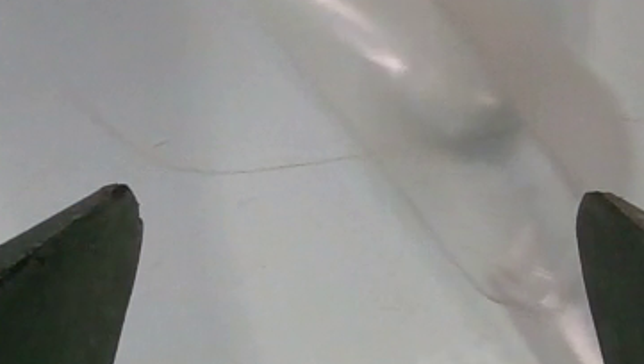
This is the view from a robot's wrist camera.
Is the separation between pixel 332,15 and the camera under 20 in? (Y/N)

Y.

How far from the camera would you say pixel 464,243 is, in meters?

Around 0.222 m.

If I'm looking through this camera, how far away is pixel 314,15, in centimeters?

Around 19.9 cm.

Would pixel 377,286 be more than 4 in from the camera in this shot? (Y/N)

Y.

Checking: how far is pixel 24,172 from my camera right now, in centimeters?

Around 22.5 cm.

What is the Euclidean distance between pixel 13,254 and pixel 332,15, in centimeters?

Around 11.1 cm.

